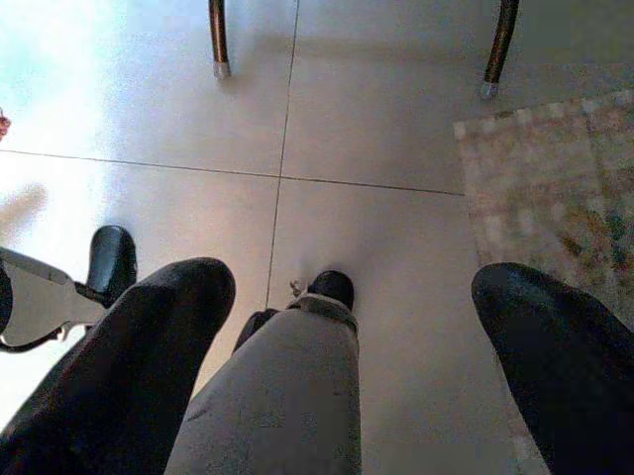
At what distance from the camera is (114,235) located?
0.61 meters

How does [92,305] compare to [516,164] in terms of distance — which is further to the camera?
[516,164]

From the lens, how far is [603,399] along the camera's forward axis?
0.06 metres

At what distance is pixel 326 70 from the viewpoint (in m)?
0.62

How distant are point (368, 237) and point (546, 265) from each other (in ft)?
0.91

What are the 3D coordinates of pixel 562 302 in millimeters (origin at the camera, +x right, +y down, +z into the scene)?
(45, 13, 74)

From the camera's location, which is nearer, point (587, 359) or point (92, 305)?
point (587, 359)

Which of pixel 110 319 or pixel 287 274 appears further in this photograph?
pixel 287 274

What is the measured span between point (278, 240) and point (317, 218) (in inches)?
2.71

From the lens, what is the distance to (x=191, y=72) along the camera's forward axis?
633 mm

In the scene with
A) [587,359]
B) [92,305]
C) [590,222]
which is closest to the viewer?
[587,359]

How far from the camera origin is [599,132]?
615 mm

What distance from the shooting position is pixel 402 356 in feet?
1.98

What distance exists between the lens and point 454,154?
62.0 centimetres

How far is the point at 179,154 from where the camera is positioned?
0.63 metres

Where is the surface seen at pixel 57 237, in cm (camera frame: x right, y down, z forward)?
(-41.1, 0.8, 63.3)

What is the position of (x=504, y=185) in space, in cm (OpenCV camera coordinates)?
(29.0, -7.3, 61.9)

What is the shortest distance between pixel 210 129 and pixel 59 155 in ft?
0.81

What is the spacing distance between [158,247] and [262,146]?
226 millimetres

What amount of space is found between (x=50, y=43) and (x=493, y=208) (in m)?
0.76

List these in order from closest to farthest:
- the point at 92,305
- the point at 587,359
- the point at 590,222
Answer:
the point at 587,359 → the point at 92,305 → the point at 590,222

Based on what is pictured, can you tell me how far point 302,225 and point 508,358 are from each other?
535 mm

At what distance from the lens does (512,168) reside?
619 mm
